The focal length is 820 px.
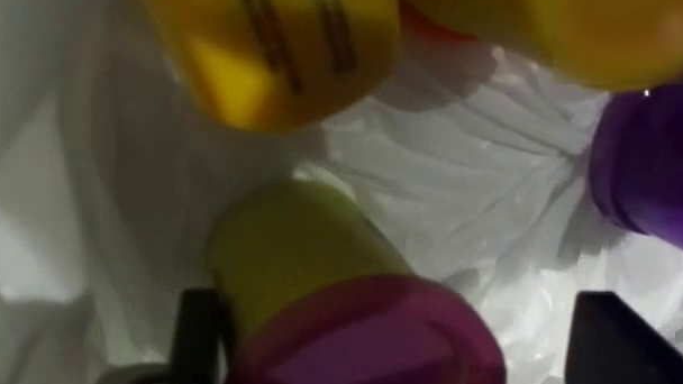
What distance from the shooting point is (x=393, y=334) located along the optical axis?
13.3cm

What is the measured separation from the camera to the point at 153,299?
173mm

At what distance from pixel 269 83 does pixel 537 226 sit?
0.095m

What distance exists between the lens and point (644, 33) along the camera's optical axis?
12.5 cm

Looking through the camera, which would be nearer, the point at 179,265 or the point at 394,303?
the point at 394,303

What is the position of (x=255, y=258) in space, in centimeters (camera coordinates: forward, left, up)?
(14.8, 1.6, -1.2)

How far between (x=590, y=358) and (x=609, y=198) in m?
0.047

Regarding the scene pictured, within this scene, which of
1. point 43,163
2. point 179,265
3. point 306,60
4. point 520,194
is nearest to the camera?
point 306,60

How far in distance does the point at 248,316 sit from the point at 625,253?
0.115 metres

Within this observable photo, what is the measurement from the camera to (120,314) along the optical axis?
0.564ft

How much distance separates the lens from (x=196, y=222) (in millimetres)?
171

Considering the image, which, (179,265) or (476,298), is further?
(476,298)

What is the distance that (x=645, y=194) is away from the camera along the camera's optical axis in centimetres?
18.6

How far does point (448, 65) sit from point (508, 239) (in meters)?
0.048

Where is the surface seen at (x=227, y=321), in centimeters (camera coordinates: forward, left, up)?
(14.6, 2.1, -2.3)

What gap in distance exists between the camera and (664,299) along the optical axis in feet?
0.746

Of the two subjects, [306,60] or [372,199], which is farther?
[372,199]

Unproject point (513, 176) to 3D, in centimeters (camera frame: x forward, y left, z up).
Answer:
(19.3, -3.9, 0.3)

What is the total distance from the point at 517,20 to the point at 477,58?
0.055m

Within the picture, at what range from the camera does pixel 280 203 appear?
16.4cm

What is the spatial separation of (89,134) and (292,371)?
6.2 centimetres

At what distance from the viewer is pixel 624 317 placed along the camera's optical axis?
0.152 metres

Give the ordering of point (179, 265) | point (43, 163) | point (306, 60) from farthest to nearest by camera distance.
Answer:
1. point (179, 265)
2. point (43, 163)
3. point (306, 60)
